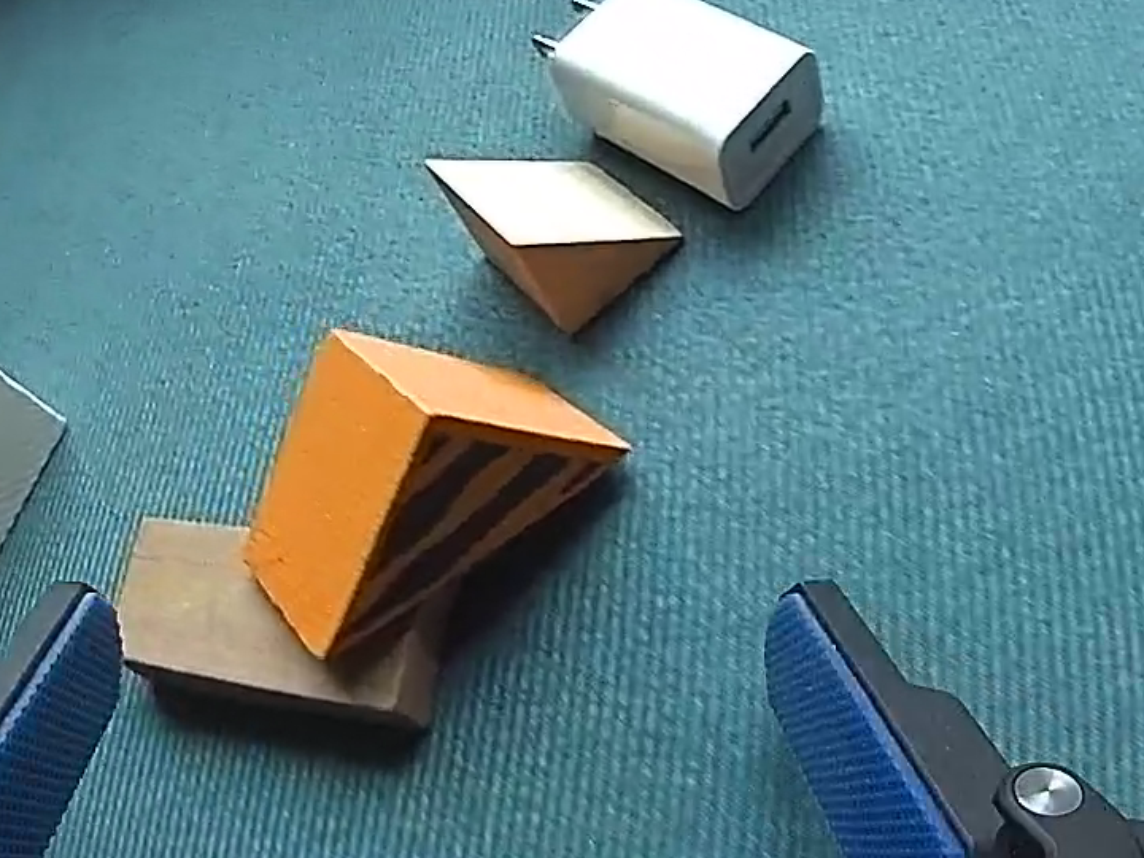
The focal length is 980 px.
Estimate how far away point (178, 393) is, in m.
0.206
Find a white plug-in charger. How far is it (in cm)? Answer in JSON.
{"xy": [677, 80], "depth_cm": 16.4}
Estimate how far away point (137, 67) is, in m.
0.299
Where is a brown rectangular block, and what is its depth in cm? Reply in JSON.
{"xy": [200, 625], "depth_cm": 15.3}
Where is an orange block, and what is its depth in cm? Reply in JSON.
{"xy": [412, 459], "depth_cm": 12.6}
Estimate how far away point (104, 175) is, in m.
0.272
